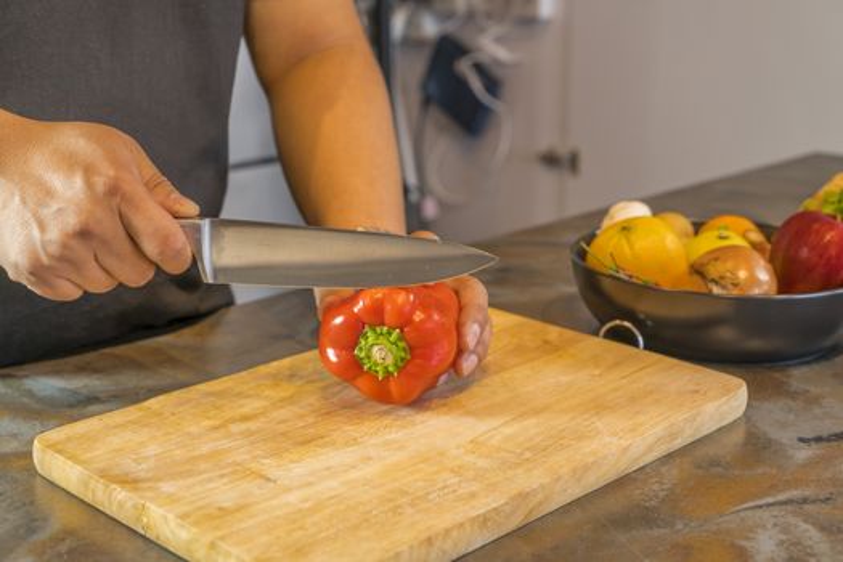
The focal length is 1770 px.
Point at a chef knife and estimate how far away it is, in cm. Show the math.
Pixel: (323, 254)
Edge pixels: (191, 248), (490, 264)
Size in the image = sqrt((490 - 191)^2 + (264 - 248)^2) = 299 px
True size ≈ 19.2 cm
Distance from the camera = focal length * true size / size in the image = 1770 * 19.2 / 299 = 113.7 cm
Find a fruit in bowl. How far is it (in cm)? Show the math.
Pixel: (639, 252)
Edge pixels: (591, 241), (686, 262)
Size in the image = sqrt((686 - 591)^2 + (262 - 241)^2) = 97 px
True size ≈ 7.0 cm
Distance from the camera = focal length * true size / size in the image = 1770 * 7.0 / 97 = 127.7 cm
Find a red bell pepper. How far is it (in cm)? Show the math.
Pixel: (392, 339)
Edge pixels: (320, 355), (456, 325)
Size in the image = sqrt((456 - 320)^2 + (355 - 325)^2) = 139 px
True size ≈ 9.4 cm
Distance from the camera = focal length * true size / size in the image = 1770 * 9.4 / 139 = 119.7 cm
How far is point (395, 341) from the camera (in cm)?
118.9
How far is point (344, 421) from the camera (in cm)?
115.0
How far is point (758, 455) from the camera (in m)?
1.120
